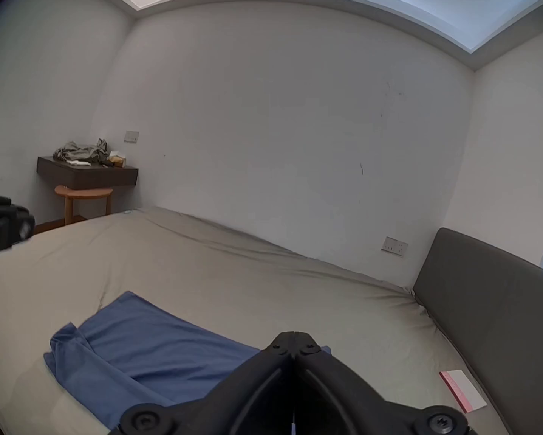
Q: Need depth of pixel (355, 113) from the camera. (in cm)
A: Around 119.2 cm.
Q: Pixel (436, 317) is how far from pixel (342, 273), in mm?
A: Around 624 mm.
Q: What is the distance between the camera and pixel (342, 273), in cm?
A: Around 122.1 cm.
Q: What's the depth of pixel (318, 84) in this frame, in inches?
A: Around 47.7 in.
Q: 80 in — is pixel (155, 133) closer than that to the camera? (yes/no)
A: Yes.
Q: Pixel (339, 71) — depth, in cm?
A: Around 117.1 cm.
